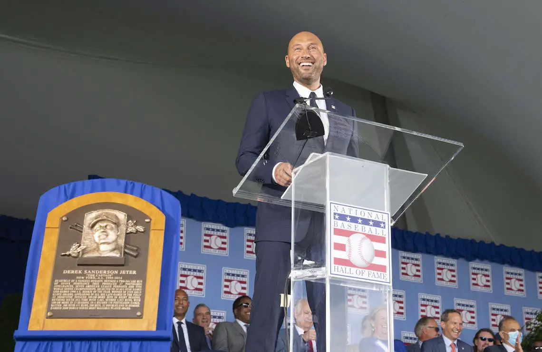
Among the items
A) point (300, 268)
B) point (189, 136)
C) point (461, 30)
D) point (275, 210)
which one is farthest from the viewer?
point (189, 136)

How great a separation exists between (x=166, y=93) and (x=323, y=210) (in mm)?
5269

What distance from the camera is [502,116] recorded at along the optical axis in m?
6.36

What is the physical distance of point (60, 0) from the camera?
20.2ft

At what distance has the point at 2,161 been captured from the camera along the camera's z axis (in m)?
5.96

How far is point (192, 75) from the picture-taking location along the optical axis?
22.4 feet

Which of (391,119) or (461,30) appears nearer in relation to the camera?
(461,30)

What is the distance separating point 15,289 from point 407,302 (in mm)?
3659

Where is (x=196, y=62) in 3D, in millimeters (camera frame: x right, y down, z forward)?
(-782, -1197, 6859)

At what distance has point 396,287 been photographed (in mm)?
6465

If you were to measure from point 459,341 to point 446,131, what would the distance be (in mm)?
2606

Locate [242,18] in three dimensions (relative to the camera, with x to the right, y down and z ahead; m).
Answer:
(-0.27, -1.51, 6.23)

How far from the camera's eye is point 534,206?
7.09 metres

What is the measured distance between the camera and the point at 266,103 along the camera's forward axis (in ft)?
6.73

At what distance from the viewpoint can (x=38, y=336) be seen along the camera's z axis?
169 centimetres

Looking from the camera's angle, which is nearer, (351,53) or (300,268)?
(300,268)

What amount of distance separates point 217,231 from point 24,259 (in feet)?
5.49

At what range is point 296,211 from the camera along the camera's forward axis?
5.28 ft

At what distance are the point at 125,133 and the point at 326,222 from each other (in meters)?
5.05

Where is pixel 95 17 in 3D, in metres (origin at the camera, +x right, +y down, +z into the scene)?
(-1.70, -1.53, 6.30)

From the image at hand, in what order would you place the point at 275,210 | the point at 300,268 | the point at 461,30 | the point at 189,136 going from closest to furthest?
the point at 300,268, the point at 275,210, the point at 461,30, the point at 189,136

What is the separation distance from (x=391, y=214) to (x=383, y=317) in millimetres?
388

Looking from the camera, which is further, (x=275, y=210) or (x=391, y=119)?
(x=391, y=119)
